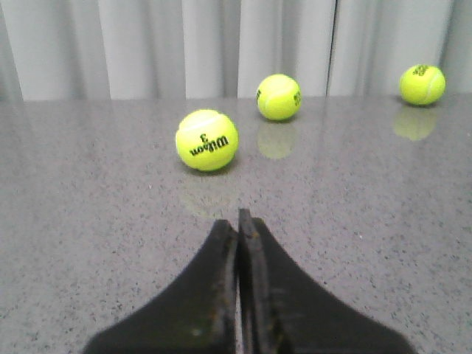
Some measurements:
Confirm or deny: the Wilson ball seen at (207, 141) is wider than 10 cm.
No
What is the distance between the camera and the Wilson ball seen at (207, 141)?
0.373 m
